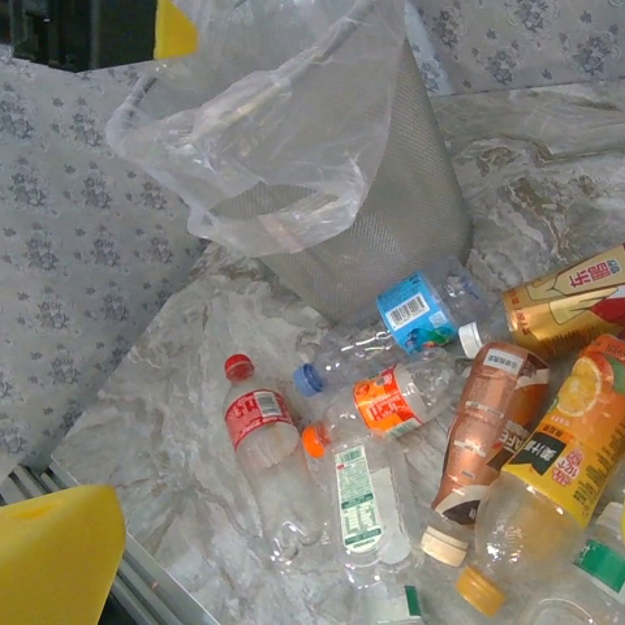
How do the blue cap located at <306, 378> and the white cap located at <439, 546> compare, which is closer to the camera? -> The white cap sits closer.
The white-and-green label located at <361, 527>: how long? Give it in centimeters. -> Approximately 7.5 cm.
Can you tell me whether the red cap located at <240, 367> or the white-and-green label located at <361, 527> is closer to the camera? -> Looks like the white-and-green label.
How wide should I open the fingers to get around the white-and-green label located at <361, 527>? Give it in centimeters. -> About 2.7 cm, judging by the image.
